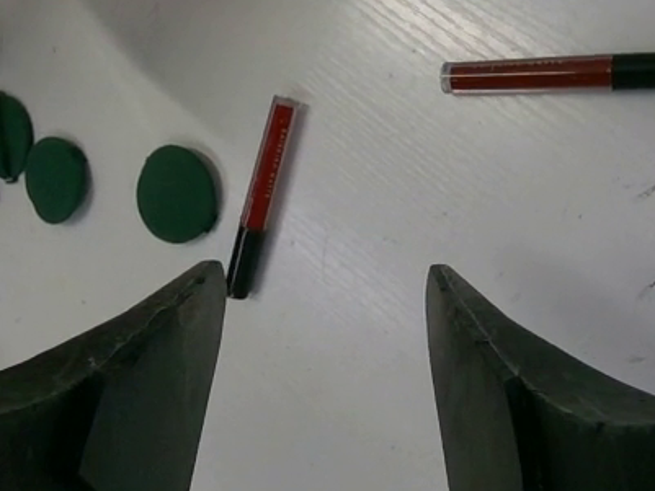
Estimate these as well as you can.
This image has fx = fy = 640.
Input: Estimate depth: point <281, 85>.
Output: 306 millimetres
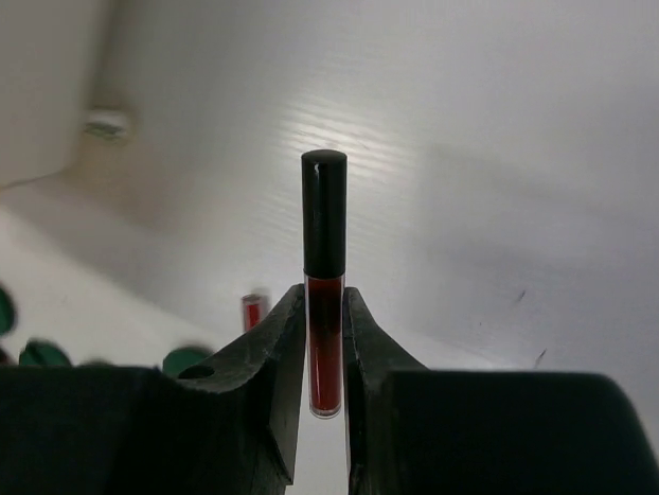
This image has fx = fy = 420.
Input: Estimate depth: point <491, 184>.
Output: 217 millimetres
